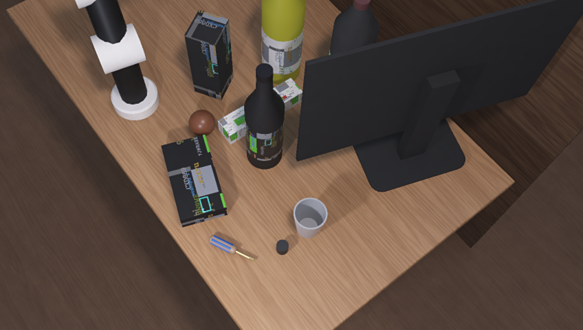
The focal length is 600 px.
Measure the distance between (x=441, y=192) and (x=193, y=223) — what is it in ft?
1.694

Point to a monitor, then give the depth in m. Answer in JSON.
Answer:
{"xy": [425, 89], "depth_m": 1.069}

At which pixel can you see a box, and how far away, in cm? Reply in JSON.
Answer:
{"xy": [210, 53], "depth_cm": 119.9}

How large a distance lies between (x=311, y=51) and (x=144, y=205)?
864 millimetres

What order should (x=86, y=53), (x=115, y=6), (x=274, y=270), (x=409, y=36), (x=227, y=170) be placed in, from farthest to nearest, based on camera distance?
(x=86, y=53) → (x=227, y=170) → (x=274, y=270) → (x=115, y=6) → (x=409, y=36)

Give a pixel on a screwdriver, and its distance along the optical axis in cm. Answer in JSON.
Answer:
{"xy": [227, 246], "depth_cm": 117.2}

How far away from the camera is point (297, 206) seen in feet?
3.794

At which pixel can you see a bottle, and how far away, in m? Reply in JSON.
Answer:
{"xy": [264, 121], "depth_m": 1.100}

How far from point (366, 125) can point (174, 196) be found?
1.313 ft

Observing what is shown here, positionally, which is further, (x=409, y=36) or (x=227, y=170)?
(x=227, y=170)

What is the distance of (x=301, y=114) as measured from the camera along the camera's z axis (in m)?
1.026

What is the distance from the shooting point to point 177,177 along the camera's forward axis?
1210mm

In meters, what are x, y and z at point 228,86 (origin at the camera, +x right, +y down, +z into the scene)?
(-0.142, -0.176, 1.360)

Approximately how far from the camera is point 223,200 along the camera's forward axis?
1.191m

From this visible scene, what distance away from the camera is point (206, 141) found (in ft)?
4.097

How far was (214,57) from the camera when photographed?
120.4cm

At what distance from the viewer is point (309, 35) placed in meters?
1.435

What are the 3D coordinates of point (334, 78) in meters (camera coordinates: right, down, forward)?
(0.068, -0.138, 0.954)

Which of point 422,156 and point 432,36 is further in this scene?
point 422,156

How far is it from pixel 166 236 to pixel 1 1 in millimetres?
1192

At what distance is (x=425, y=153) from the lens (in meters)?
1.292
